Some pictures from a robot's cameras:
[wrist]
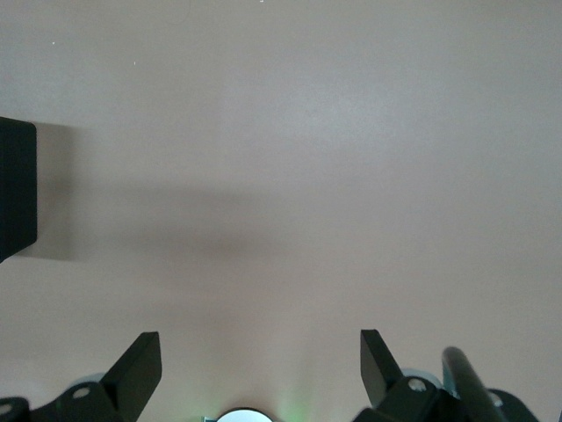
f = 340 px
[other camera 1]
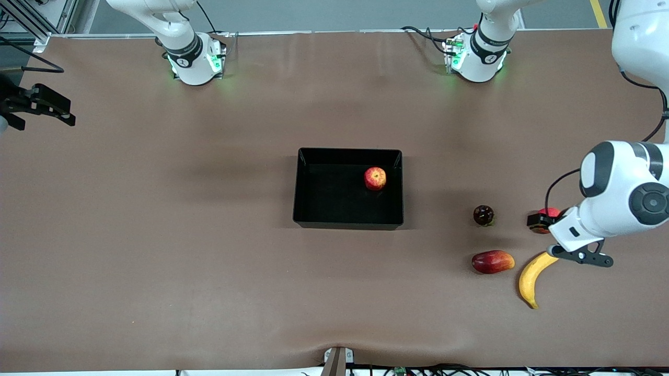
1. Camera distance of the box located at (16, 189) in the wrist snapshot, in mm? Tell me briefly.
The box located at (16, 189) in the wrist snapshot sits about 562 millimeters away.
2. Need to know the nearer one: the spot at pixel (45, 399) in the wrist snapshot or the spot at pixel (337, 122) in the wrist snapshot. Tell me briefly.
The spot at pixel (337, 122) in the wrist snapshot is nearer the lens.
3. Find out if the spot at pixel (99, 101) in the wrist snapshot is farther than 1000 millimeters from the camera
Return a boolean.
false
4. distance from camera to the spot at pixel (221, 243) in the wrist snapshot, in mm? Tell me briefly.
That's 652 millimeters.
